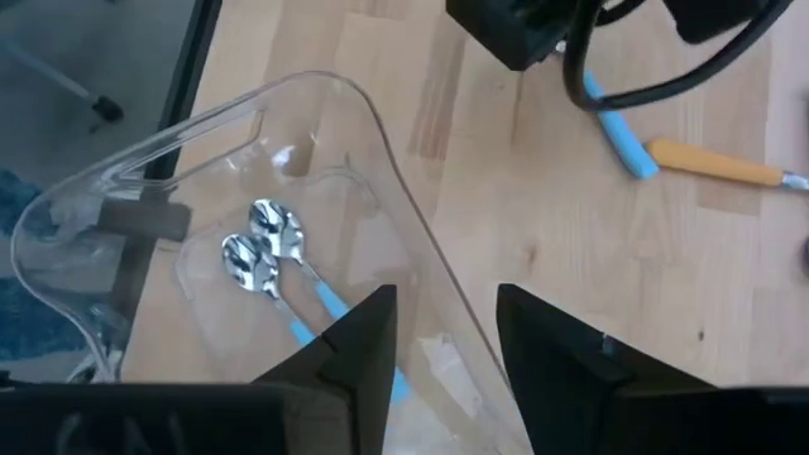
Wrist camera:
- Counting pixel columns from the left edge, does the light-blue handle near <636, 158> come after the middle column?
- Yes.
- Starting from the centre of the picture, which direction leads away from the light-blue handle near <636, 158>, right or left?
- Left.
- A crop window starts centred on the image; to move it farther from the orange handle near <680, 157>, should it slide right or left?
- Left.
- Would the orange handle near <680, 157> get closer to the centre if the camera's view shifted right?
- Yes.
